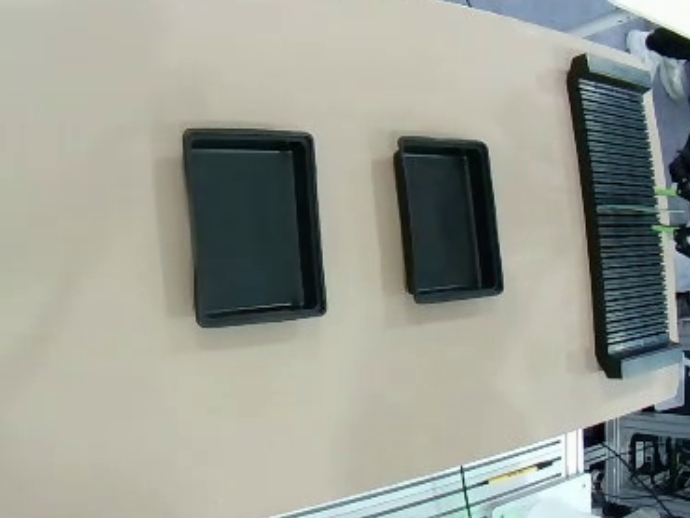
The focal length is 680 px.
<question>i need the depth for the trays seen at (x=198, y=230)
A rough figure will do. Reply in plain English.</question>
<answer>The estimated depth of the trays seen at (x=198, y=230) from the camera is 62 cm.</answer>
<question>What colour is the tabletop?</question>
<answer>The tabletop is beige.</answer>
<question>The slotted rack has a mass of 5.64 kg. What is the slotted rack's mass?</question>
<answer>The slotted rack's mass is 5.64 kg.</answer>
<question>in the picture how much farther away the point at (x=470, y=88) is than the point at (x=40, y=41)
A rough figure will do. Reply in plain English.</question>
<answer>The point at (x=470, y=88) is more remote from the camera than the point at (x=40, y=41) by 28 cm.</answer>
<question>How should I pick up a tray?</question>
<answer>Grip it by the rim.</answer>
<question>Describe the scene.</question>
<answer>Two empty, shallow rectangular trays sit on a table, with a long slotted rack near the table's right edge. Beyond the table there are metal frame parts, cables and part of someone's shoes.</answer>
